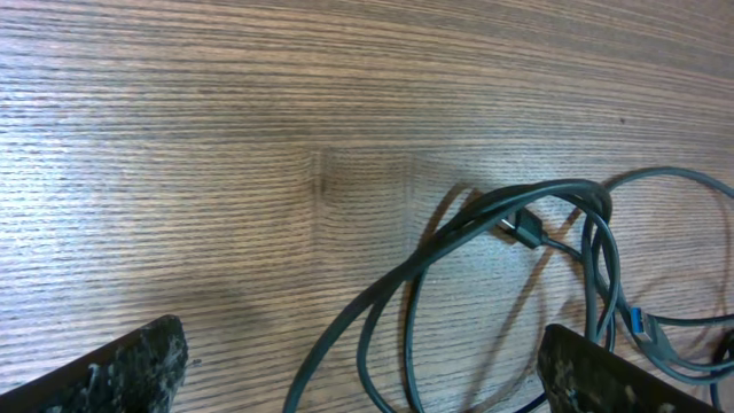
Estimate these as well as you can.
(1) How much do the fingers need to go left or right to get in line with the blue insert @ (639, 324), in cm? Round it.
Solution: I'd say 14cm to the right.
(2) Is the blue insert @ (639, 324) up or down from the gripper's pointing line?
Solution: It's down.
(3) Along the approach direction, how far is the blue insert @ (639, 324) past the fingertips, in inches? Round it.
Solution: 3in ahead.
